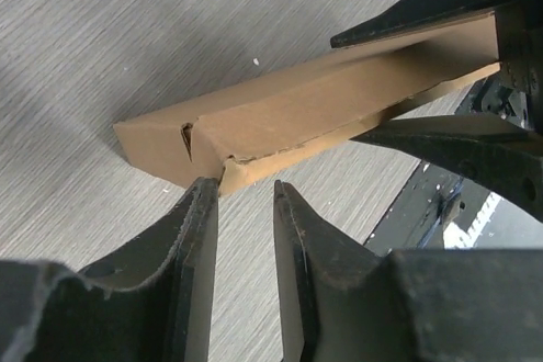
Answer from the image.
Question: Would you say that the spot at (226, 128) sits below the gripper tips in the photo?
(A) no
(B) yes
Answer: (A) no

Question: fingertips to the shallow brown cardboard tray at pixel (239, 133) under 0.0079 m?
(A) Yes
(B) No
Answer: (B) No

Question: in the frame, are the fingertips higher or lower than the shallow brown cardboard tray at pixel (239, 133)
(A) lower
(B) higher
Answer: (A) lower

